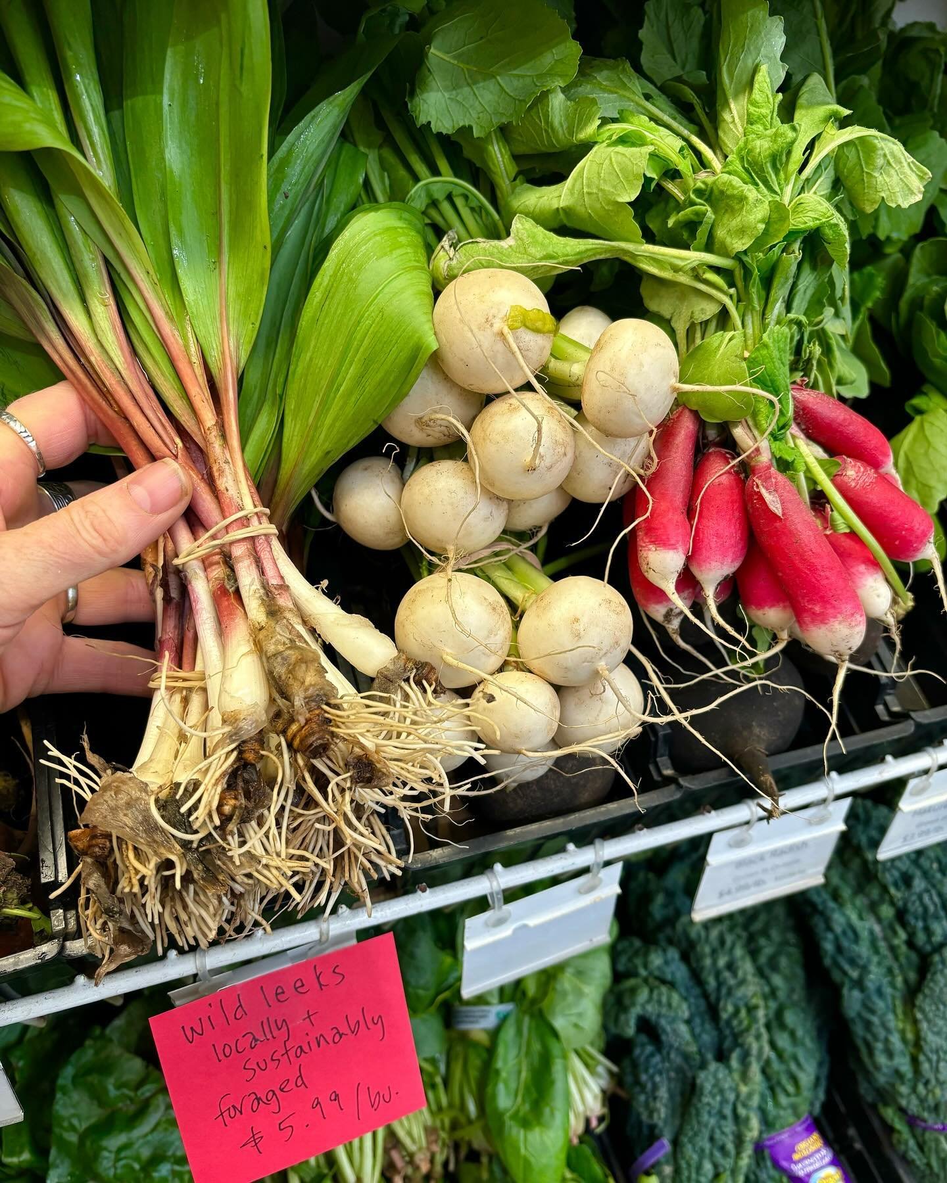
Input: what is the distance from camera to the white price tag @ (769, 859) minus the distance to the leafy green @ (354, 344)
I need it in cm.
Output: 10.6
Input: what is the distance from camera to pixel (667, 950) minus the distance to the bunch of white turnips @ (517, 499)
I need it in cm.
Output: 18.1
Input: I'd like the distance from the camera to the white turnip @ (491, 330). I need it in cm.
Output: 44.8
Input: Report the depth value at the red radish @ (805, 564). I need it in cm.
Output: 48.9
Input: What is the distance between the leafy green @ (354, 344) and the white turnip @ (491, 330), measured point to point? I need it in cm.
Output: 5.4
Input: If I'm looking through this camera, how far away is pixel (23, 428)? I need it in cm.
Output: 44.0
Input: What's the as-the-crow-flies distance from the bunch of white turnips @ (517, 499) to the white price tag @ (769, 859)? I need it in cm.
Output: 22.1
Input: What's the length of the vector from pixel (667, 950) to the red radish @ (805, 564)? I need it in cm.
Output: 27.9
